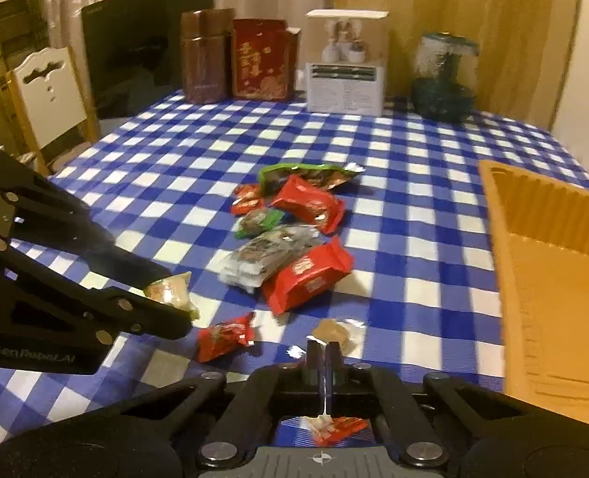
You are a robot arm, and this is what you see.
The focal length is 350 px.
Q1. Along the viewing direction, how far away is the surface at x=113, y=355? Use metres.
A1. 0.21 m

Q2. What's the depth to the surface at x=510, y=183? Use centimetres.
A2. 30 cm

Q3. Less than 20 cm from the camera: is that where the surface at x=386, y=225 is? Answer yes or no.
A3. no

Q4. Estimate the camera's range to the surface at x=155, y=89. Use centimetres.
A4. 84 cm

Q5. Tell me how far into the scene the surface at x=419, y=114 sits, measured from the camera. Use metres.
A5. 0.59 m

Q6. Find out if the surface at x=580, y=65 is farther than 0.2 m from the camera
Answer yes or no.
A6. yes

